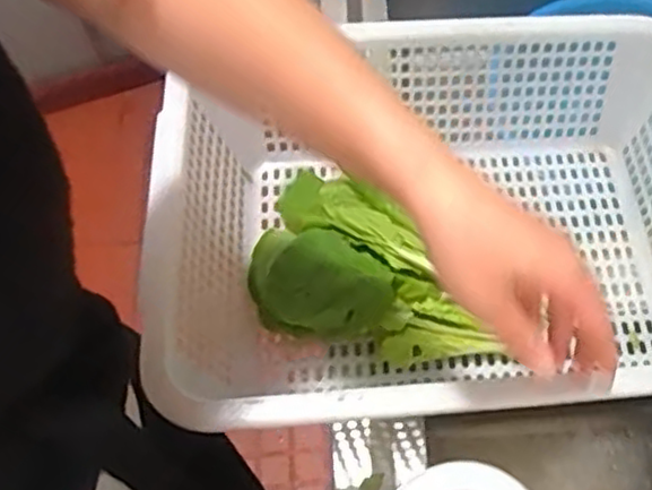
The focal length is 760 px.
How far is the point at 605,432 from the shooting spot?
815 mm

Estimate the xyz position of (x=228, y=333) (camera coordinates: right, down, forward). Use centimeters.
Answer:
(-7.3, 7.0, 60.8)

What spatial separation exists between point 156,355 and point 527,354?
24.3cm

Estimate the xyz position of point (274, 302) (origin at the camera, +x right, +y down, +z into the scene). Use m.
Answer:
(-0.039, 0.047, 0.620)

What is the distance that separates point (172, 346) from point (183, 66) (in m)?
0.197

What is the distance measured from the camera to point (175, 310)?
1.776 feet

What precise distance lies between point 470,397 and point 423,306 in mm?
152

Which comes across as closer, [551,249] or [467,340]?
[551,249]

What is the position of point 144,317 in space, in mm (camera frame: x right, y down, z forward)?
(-114, 48, 513)

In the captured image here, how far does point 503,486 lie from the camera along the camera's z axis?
420 millimetres

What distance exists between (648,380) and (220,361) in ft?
1.003

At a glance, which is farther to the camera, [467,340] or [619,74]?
[619,74]

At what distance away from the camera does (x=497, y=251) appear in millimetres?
351

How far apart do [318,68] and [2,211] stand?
161 mm

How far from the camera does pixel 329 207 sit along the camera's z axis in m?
0.657

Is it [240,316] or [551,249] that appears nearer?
[551,249]

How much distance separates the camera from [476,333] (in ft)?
1.970

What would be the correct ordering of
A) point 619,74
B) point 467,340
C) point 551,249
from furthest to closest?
point 619,74 > point 467,340 > point 551,249

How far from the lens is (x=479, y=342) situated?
0.599 meters

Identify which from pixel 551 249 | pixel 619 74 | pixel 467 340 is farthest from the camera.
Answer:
pixel 619 74

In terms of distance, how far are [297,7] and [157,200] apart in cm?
22.9

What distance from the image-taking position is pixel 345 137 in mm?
374

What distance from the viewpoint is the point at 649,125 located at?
0.663m
